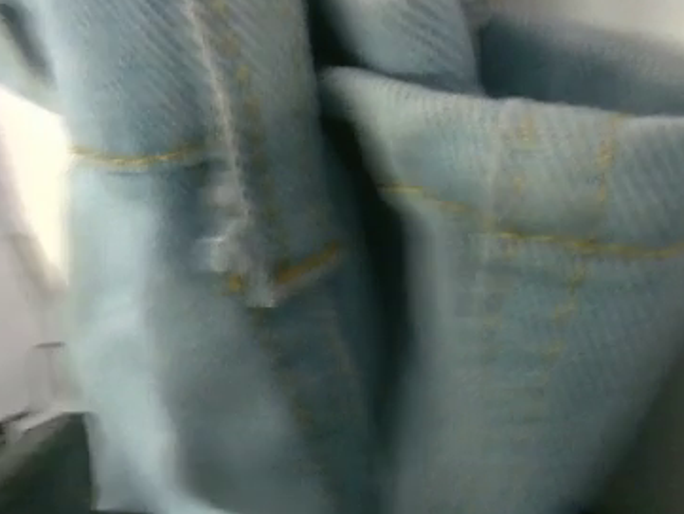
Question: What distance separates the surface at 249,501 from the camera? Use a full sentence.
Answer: The surface at 249,501 appears at a camera distance of 0.094 metres.

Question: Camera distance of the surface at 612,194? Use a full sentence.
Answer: In camera coordinates, the surface at 612,194 has a depth of 0.067 metres.

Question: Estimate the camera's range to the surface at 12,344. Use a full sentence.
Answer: By my estimate, the surface at 12,344 is 0.848 metres from the camera.

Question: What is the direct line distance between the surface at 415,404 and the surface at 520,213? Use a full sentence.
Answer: The distance of the surface at 415,404 from the surface at 520,213 is about 0.029 metres.

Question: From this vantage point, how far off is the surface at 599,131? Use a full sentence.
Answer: The estimated depth of the surface at 599,131 from the camera is 0.067 metres.

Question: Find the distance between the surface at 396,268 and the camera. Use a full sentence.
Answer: The distance from the camera to the surface at 396,268 is 0.093 metres.

